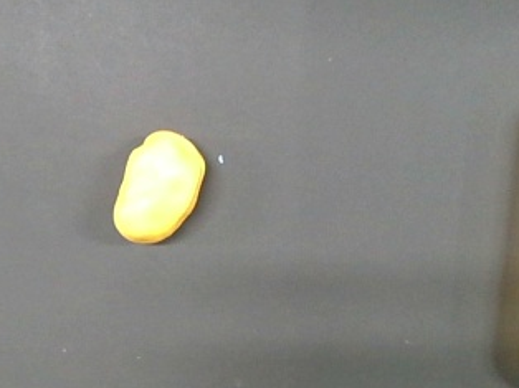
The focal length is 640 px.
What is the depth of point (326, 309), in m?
0.566
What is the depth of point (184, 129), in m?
0.541
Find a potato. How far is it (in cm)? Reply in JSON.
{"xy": [161, 185], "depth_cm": 50.0}
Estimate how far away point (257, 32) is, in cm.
52.4
